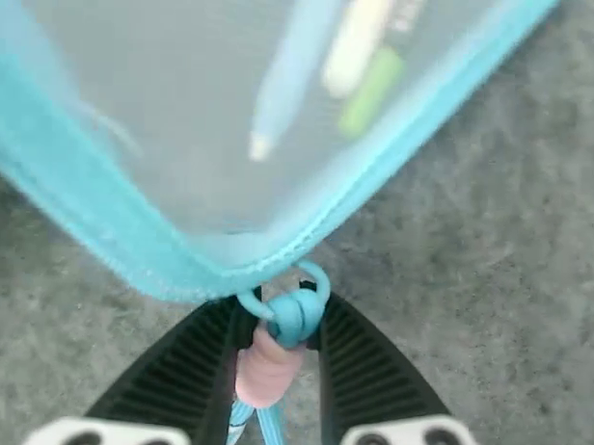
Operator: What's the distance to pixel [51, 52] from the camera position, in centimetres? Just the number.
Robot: 14.8
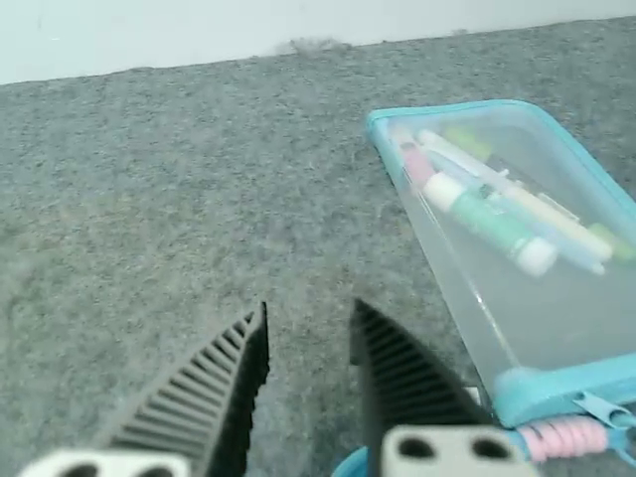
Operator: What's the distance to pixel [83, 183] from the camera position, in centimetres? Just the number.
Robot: 30.8
